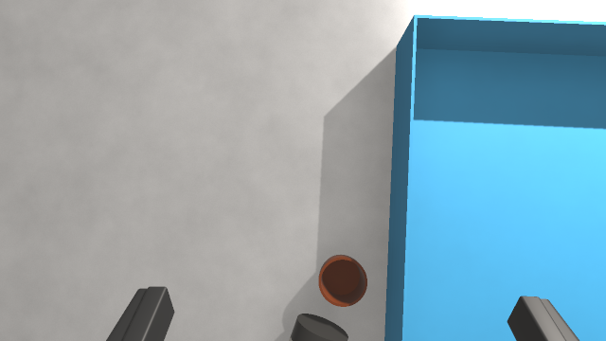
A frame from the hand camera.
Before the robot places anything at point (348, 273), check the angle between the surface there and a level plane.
0 degrees

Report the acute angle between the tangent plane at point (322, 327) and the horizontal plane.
90 degrees

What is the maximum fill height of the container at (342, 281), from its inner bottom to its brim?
2 cm

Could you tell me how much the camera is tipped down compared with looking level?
86 degrees

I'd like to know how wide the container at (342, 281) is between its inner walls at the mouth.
3 cm

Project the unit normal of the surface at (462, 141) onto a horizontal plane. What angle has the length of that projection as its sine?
0 degrees

